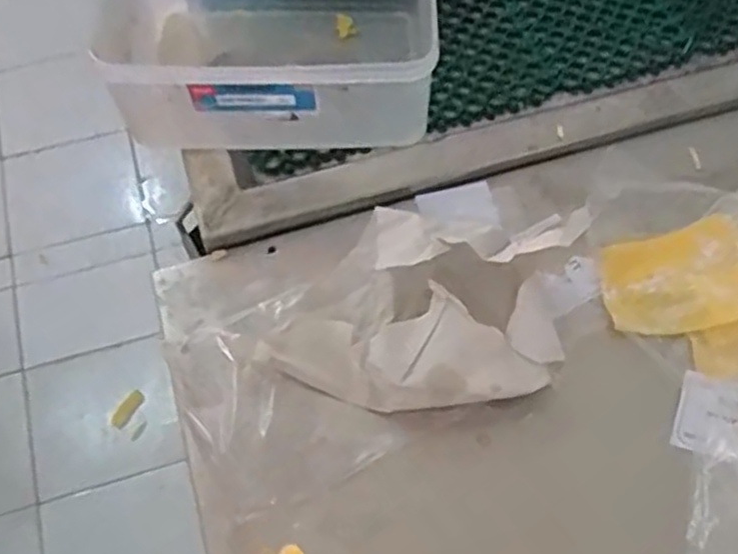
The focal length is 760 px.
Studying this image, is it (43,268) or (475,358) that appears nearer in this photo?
(475,358)

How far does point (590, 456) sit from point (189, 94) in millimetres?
432

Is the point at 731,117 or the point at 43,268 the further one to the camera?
the point at 43,268

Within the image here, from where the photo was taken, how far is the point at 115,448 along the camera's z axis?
150.9cm

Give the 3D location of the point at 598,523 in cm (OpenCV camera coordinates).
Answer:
(16.6, 17.8, 51.8)

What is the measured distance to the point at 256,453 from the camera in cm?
57.2

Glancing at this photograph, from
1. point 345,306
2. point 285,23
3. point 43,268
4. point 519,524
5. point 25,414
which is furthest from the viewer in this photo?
point 43,268

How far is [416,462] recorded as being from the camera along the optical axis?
0.560 metres

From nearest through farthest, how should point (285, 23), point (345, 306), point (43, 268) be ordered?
point (345, 306), point (285, 23), point (43, 268)

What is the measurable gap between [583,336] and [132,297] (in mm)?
1276

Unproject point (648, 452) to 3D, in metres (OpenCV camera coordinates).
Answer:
(0.212, 0.132, 0.545)

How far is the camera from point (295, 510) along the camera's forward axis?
1.792 ft

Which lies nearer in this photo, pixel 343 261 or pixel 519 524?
pixel 519 524

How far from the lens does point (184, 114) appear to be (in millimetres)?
678

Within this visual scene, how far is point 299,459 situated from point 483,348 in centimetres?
16.2

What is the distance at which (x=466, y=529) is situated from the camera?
0.525 metres

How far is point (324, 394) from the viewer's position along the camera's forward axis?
1.972 feet

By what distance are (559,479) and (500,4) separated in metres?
0.514

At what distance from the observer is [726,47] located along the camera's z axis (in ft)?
2.539

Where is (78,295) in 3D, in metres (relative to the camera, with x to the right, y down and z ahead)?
(-0.616, 0.050, 1.714)

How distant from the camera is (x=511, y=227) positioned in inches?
25.99

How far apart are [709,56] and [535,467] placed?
1.554 ft

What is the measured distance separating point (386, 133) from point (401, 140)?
1.5 cm
